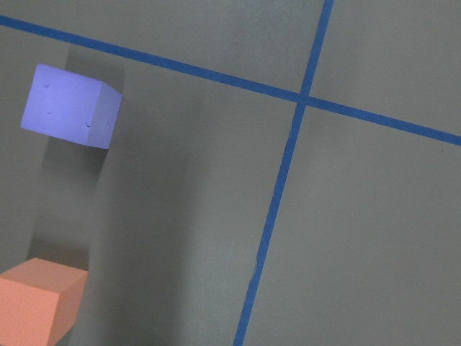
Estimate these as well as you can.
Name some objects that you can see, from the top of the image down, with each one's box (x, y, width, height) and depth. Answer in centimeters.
1. purple cube: [21, 64, 101, 84], 29.8 cm
2. orange cube: [0, 258, 88, 88], 29.3 cm

